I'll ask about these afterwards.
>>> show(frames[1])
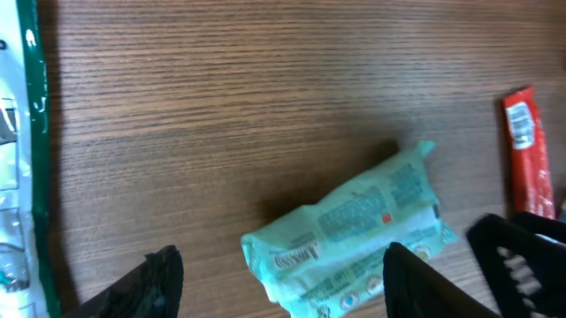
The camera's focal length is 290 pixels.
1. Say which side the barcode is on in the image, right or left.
right
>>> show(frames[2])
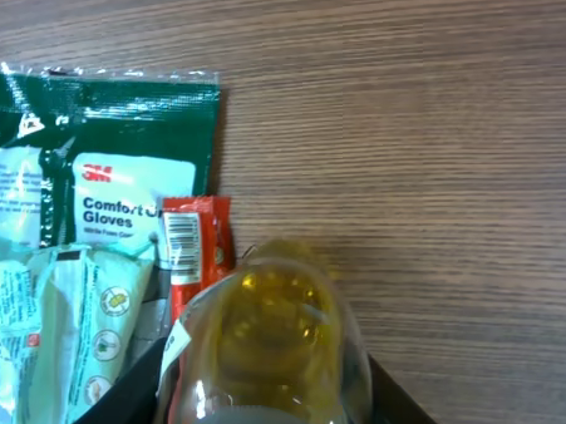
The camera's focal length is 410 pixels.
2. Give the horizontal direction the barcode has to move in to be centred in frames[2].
right
